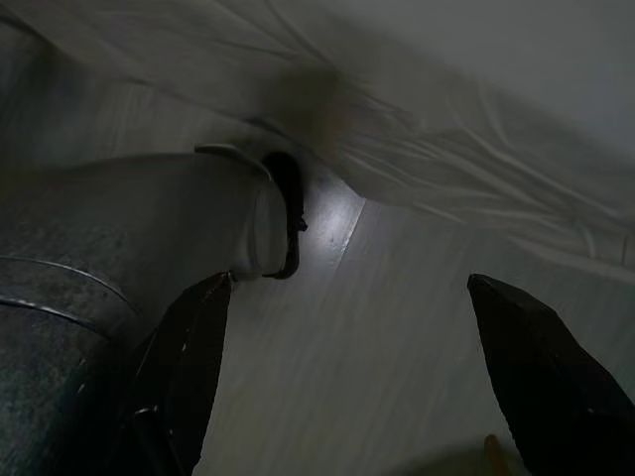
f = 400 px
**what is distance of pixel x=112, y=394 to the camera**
0.07m

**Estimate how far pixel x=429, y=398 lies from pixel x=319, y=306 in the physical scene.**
0.23m

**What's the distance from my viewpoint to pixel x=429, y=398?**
0.64m

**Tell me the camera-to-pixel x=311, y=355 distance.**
0.64m

